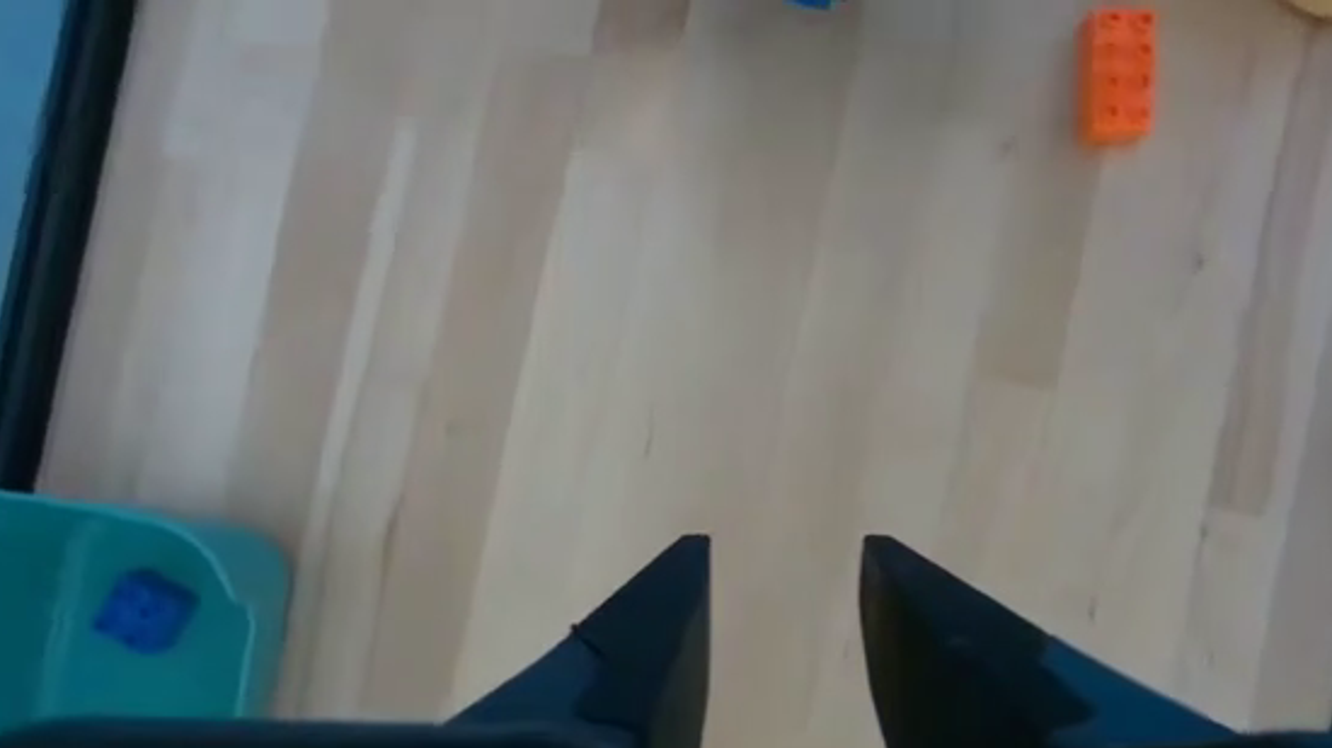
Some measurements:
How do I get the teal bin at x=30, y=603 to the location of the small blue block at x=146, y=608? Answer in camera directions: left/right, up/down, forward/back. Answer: Right by 59 millimeters, down by 2 millimeters, back by 1 millimeter
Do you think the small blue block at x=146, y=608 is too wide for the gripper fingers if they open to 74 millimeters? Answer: No
